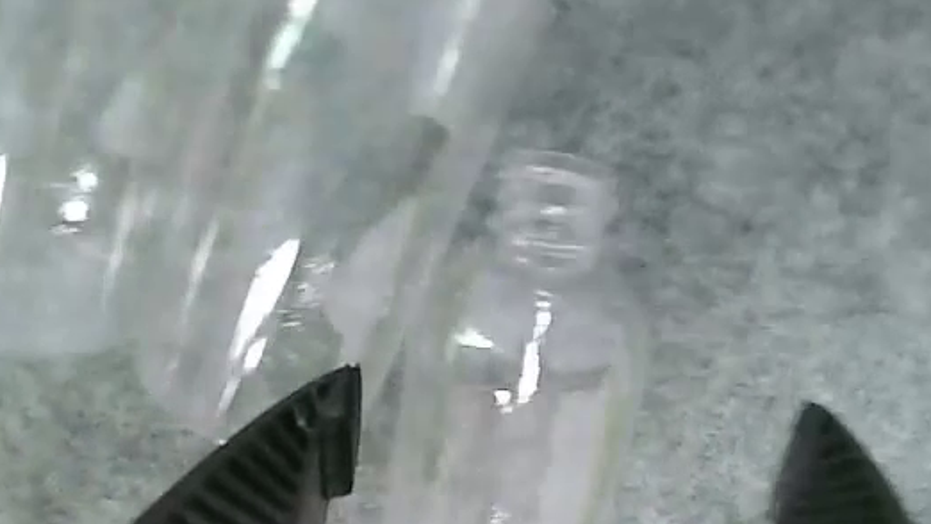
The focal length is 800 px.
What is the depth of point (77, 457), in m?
0.17
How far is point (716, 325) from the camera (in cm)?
16.5
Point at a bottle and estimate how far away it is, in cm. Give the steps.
Position in the image: (523, 369)
Opposite edges: (402, 415), (625, 443)
Span in the image = sqrt((625 - 402)^2 + (443 - 415)^2) = 225 px
Physical span ≈ 4.9 cm
Depth = focal length * physical span / span in the image = 800 * 4.9 / 225 = 17.4 cm
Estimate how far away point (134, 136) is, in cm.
14.9
